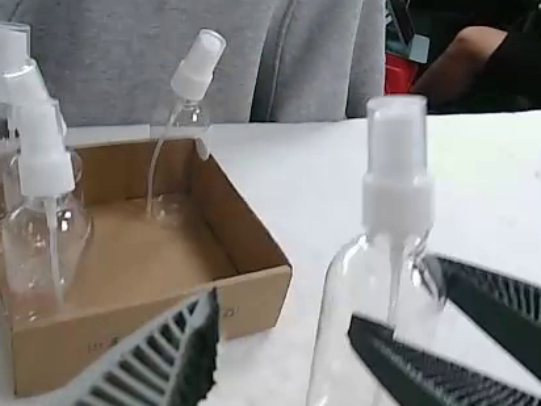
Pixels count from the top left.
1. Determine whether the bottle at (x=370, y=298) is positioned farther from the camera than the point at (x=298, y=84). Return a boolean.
false
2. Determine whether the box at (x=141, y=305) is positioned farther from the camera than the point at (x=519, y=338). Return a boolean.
true
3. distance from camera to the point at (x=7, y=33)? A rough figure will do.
Somewhere near 32 cm.
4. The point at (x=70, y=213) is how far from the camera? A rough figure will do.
It's about 29 cm away.
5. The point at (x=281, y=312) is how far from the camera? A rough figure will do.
Approximately 40 cm.
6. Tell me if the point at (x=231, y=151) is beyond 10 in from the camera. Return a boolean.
true
